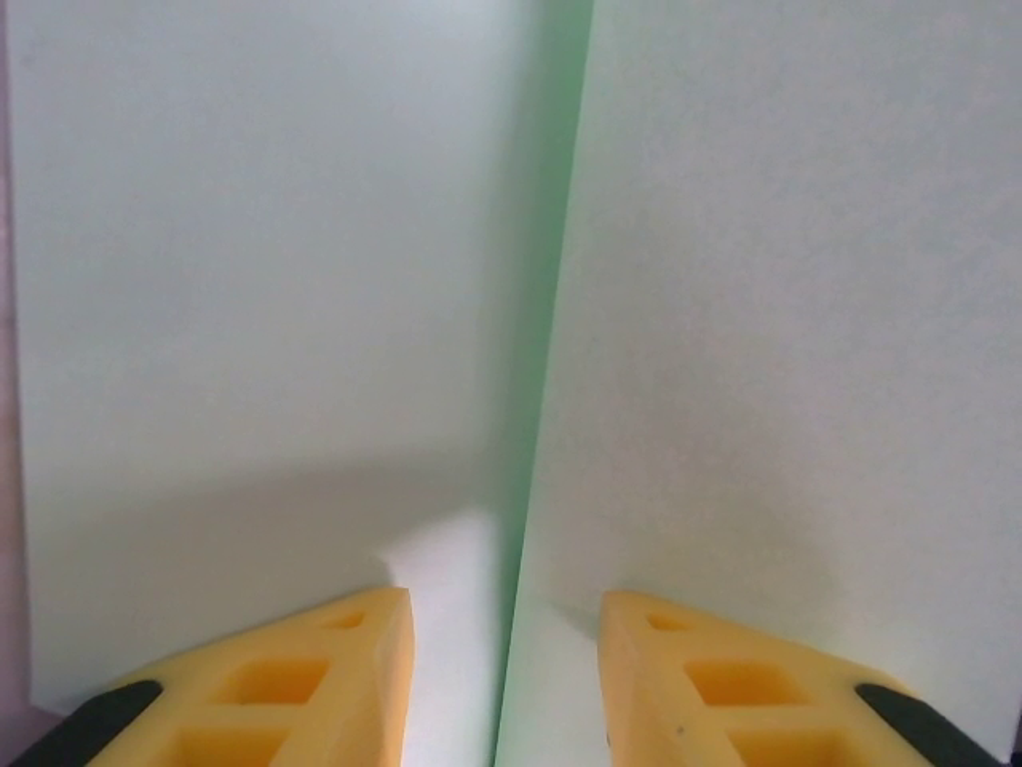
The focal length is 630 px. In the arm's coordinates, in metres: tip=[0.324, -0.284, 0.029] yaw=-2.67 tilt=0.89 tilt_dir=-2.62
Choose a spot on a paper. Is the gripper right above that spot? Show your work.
Paper: at (767, 320)
Where the gripper would land: (445, 581)
Offset right in the image ≈ 0.020 m
Offset up in the image ≈ 0.047 m
Image right, in the arm's axes = (cos(yaw), sin(yaw)) = (cos(-2.67), sin(-2.67)) = (-0.891, -0.454)
Image up, in the arm's axes = (-sin(yaw), cos(yaw)) = (0.454, -0.891)
Move = offset right × image right + offset up × image up = 0.020 × (-0.891, -0.454) + 0.047 × (0.454, -0.891) = (0.004, -0.051) m
Target = tip + move = (0.324, -0.284) + (0.004, -0.051) = (0.328, -0.335) m
Length of the move = √(0.004² + (-0.051)²) = 0.051 m
Lined up (within 0.02 m)? 0.051 ≥ 0.02, so no
